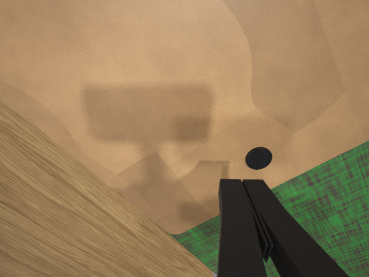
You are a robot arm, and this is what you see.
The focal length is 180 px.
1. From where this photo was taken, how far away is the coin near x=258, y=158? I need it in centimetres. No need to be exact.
13
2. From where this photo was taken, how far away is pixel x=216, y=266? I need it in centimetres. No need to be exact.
20
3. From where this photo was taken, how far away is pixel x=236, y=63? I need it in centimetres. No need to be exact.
10
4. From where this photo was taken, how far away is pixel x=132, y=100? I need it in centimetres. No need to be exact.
11
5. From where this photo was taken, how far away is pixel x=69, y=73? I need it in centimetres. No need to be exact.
10
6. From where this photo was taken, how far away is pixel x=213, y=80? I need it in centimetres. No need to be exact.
11
